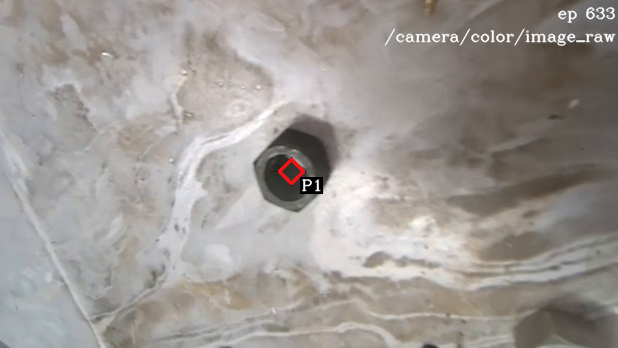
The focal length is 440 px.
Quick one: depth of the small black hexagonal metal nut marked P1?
134 mm from the camera.
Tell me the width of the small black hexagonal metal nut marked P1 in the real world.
25 mm wide.
